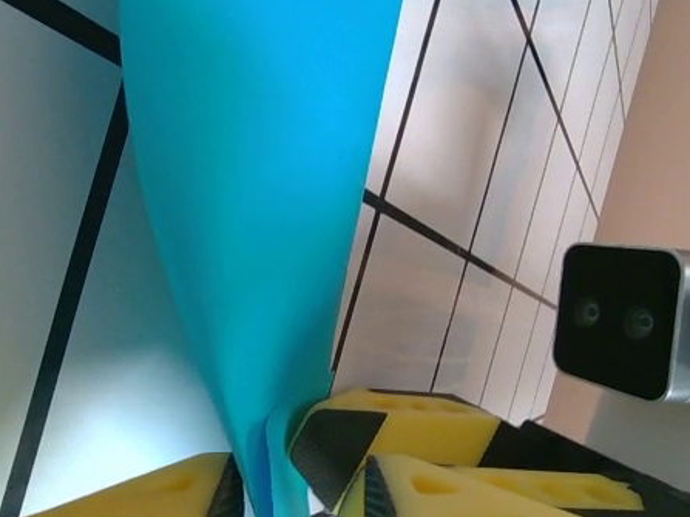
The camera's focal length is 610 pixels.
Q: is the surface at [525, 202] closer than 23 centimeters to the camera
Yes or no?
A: no
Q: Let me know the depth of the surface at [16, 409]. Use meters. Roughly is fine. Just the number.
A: 0.09
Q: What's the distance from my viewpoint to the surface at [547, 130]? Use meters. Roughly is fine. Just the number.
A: 0.35
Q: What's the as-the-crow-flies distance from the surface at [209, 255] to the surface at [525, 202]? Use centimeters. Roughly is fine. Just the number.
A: 27
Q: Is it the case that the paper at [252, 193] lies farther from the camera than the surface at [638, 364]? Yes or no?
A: no
